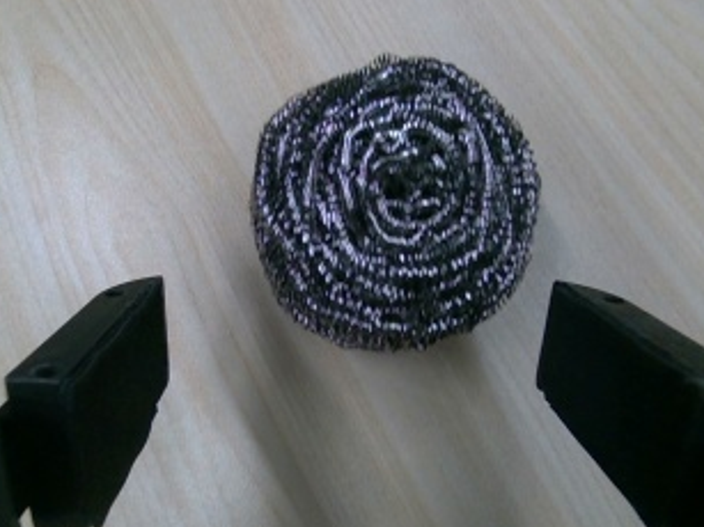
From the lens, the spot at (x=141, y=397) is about 7.7cm away.
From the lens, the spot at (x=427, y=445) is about 12.4cm away.
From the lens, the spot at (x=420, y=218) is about 9.3cm away.
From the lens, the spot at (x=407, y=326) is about 9.4cm away.
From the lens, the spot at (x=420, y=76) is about 9.8cm away.
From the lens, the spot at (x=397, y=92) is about 9.6cm away.
